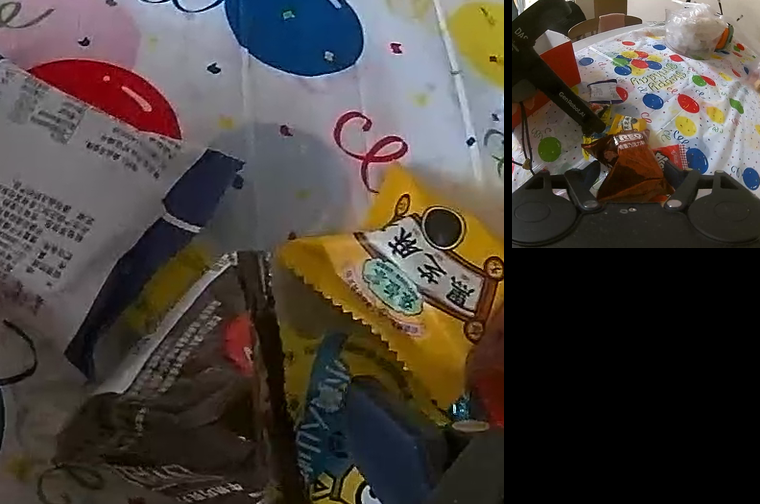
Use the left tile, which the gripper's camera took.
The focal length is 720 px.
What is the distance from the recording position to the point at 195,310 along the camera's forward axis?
150 mm

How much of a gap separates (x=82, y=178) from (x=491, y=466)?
0.113 m

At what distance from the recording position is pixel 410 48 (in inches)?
8.73

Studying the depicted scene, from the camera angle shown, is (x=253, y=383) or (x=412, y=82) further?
(x=412, y=82)

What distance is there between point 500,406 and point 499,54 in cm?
12.3

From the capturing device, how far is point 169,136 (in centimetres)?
19.3

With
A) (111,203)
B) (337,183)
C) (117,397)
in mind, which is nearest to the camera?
(117,397)

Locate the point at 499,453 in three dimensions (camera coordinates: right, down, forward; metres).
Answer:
(0.035, 0.028, 0.094)

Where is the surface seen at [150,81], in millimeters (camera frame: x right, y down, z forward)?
(-28, -48, 197)

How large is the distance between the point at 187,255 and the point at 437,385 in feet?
0.227

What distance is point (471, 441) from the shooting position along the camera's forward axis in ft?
0.323

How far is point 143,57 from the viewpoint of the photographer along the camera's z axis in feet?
0.649

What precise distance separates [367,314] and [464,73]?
10.1 centimetres

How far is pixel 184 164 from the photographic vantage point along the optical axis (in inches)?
6.91

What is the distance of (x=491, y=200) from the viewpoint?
0.213 m

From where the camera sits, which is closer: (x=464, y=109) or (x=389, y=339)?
(x=389, y=339)

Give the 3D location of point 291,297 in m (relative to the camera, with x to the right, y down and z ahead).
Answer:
(0.010, 0.011, 0.182)

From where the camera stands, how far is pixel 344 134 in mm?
206

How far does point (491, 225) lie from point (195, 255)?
0.305 feet

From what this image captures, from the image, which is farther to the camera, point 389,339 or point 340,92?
point 340,92

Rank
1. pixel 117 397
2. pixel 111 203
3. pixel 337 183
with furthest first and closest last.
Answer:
pixel 337 183, pixel 111 203, pixel 117 397

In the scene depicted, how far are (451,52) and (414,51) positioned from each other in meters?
0.015

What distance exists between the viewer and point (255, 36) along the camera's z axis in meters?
0.209
